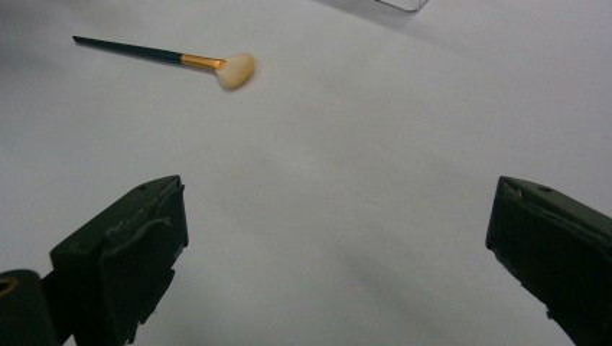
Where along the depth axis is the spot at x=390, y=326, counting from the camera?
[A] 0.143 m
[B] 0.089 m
[A] 0.143 m
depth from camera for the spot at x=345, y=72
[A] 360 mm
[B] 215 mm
[B] 215 mm
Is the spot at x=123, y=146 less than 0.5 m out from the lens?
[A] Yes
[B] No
[A] Yes
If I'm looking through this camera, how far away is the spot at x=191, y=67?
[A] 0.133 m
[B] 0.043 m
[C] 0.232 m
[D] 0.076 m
[C] 0.232 m
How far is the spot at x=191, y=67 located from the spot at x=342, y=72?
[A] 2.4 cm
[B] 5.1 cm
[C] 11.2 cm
[C] 11.2 cm
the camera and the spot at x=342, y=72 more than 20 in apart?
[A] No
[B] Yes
[A] No
